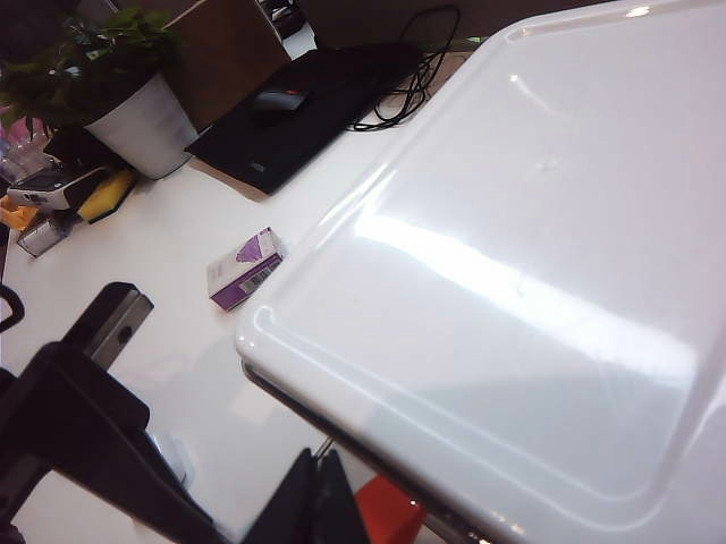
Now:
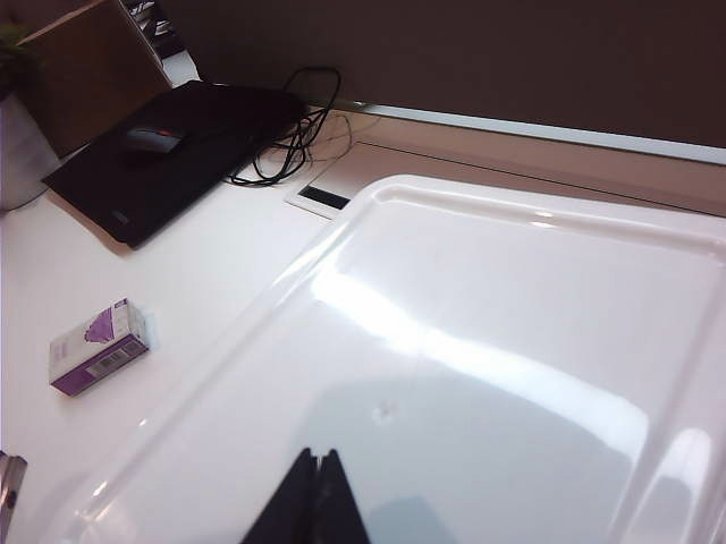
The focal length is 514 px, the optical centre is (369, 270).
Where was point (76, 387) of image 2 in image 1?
[231, 302]
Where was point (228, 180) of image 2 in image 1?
[351, 128]
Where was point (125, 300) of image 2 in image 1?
[268, 228]
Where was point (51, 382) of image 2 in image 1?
[210, 296]
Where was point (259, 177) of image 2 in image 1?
[380, 120]
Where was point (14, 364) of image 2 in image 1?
[175, 292]
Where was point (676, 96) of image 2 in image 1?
out of view
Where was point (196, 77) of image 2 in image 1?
[314, 47]
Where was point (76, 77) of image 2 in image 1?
[210, 56]
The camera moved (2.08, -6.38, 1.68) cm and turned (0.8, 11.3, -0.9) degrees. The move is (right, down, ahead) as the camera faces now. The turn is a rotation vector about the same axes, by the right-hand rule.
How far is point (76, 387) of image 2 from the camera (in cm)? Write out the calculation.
Same point in image 1: (231, 302)
Lens distortion: small
Corrected for the turn = (231, 302) rotated by (-0.8, -11.3, 0.9) degrees = (114, 309)
Shift in y = 309 - 387 = -78 px
Pixels from centre = 309 - 270 = 39 px
Depth = (focal length * move down - pixels from centre * move ahead) / shift = (514 * (-6.38) - 39 * 1.68) / (-78) = (-3279.32 - 65.52) / (-78) = -3344.84 / (-78) = 42.9 cm
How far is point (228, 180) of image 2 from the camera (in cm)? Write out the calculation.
Same point in image 1: (351, 128)
Lens distortion: small
Corrected for the turn = (351, 128) rotated by (-0.8, -11.3, 0.9) degrees = (250, 131)
Shift in y = 131 - 180 = -49 px
Pixels from centre = 131 - 270 = -139 px
Depth = (focal length * move down - pixels from centre * move ahead) / shift = (514 * (-6.38) - (-139) * 1.68) / (-49) = (-3279.32 - (-233.52)) / (-49) = -3045.8 / (-49) = 62.2 cm
